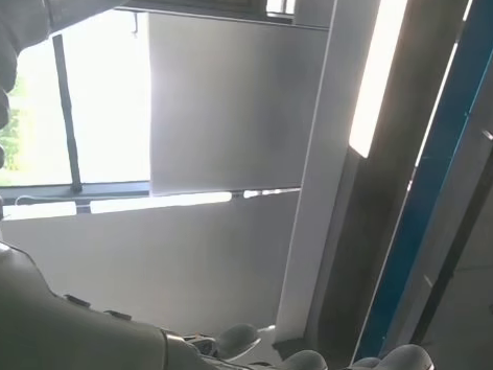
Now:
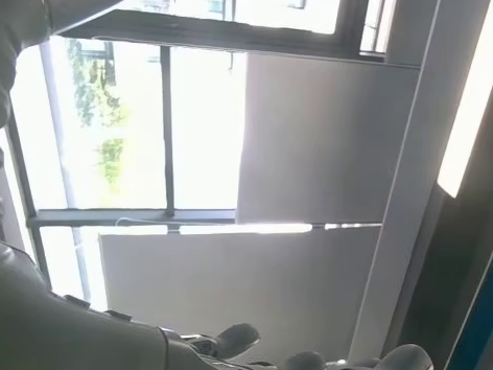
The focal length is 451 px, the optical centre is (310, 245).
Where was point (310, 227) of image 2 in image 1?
[230, 196]
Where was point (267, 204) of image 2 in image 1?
[183, 174]
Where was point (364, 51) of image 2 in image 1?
[272, 12]
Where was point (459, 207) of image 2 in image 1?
[370, 167]
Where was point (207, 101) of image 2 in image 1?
[108, 67]
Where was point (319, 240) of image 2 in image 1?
[239, 209]
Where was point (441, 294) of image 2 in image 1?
[361, 253]
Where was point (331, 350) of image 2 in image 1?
[259, 316]
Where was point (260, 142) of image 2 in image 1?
[170, 110]
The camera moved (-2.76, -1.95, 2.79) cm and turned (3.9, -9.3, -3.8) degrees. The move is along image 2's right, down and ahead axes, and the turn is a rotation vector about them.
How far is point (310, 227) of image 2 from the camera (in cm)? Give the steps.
Match in image 1: (230, 196)
Lens distortion: small
Without the rotation = (230, 196) rotated by (-3.9, 9.3, 3.8) degrees = (307, 225)
Parallax in x = 307 - 310 = -3 px, too small to triangulate
Depth ≈ 244.6 cm
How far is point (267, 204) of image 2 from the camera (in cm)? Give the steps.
Match in image 1: (183, 174)
Lens distortion: small
Without the rotation = (183, 174) rotated by (-3.9, 9.3, 3.8) degrees = (264, 201)
Parallax in x = 264 - 267 = -3 px, too small to triangulate
Depth ≈ 234.1 cm
